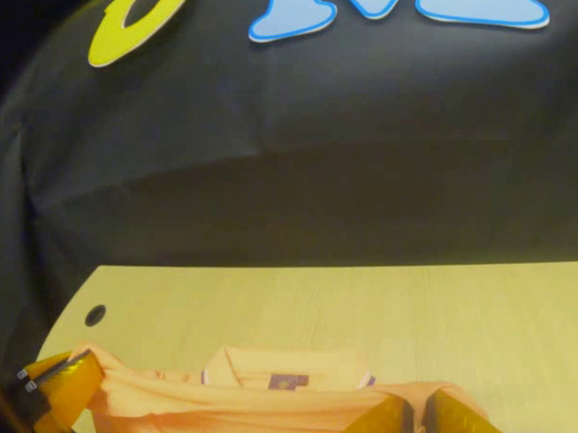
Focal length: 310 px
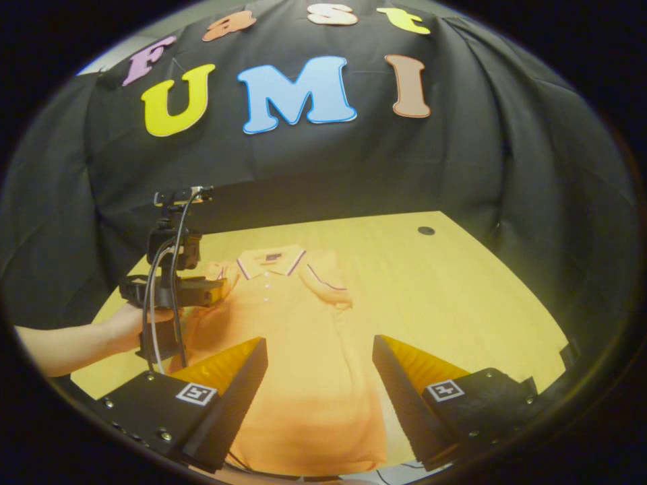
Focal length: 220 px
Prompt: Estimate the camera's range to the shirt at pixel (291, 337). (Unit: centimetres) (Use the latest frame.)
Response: 32.8 centimetres.

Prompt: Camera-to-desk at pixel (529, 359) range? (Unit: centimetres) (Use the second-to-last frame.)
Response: 19.6 centimetres.

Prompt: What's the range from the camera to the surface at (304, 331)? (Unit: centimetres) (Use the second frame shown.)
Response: 33.8 centimetres.

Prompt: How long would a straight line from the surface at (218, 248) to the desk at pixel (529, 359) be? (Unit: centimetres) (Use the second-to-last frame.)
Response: 46.5 centimetres.

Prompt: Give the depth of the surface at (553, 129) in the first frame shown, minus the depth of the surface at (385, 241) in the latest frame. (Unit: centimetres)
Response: -33.3 centimetres.

